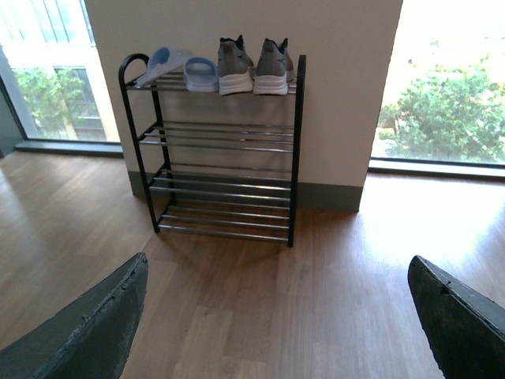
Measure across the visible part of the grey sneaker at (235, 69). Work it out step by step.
Physical span: about 11.7 cm
Opposite edges: (233, 40), (237, 91)
Apparent span = sqrt((237 - 233)^2 + (91 - 40)^2) = 51 px
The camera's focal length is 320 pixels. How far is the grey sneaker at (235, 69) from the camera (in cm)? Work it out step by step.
Depth = focal length * physical span / apparent span = 320 * 11.7 / 51 = 73.4 cm
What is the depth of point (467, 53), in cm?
121.8
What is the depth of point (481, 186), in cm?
134.8
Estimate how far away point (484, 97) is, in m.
1.29
